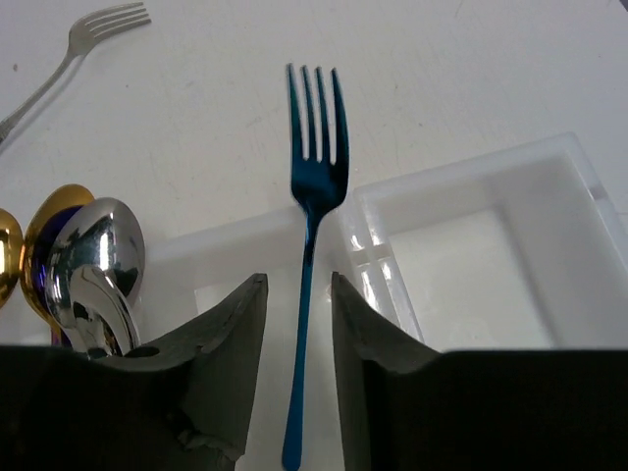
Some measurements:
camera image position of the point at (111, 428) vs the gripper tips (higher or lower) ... lower
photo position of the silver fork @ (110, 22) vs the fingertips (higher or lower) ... higher
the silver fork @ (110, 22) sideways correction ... 17.1 cm left
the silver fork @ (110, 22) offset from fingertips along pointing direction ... 27.0 cm
